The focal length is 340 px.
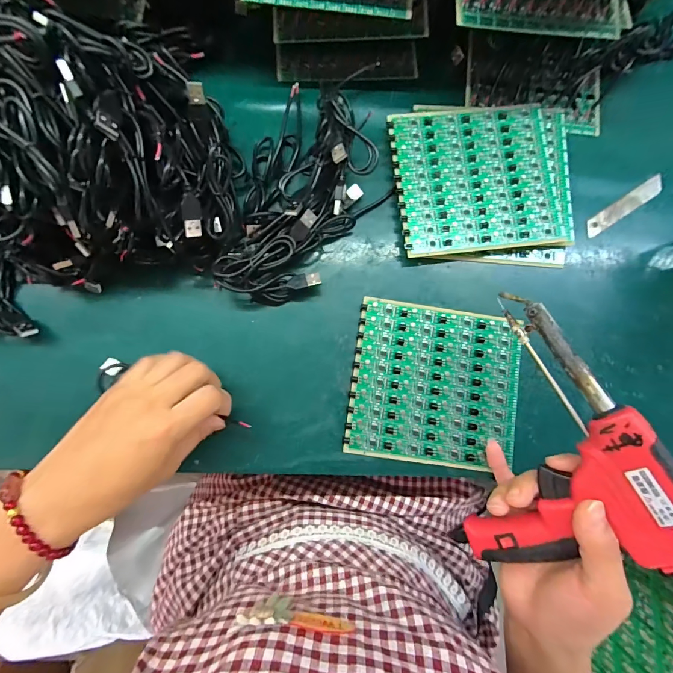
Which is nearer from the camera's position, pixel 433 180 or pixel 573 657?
pixel 573 657

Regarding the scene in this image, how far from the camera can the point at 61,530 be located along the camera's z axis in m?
0.21

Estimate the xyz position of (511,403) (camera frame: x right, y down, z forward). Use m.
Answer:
(0.163, 0.062, 0.316)

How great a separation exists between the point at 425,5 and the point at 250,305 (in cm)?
32.1

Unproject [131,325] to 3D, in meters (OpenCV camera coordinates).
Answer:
(-0.189, -0.010, 0.314)

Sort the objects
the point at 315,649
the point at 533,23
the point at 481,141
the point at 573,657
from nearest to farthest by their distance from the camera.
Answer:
the point at 315,649 < the point at 573,657 < the point at 533,23 < the point at 481,141

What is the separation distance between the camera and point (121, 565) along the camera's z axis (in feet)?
1.70

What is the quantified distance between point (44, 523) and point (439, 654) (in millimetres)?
248

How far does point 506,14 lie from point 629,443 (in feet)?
1.09

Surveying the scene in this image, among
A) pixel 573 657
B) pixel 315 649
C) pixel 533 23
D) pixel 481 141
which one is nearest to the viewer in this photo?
pixel 315 649

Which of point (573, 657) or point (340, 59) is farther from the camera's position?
point (340, 59)

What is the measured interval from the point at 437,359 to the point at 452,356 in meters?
0.01

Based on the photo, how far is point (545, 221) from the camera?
325mm

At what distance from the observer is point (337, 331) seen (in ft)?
1.05

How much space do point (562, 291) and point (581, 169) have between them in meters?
0.12

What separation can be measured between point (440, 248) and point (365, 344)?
0.374 feet

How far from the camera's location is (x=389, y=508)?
37.0 centimetres

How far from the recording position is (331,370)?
0.31 metres

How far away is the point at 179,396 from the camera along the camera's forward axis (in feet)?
0.80

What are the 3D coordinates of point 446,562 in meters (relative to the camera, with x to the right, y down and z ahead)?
(0.126, 0.259, 0.390)

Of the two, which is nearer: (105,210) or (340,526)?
(105,210)

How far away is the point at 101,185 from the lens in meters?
0.23

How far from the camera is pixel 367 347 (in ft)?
1.03
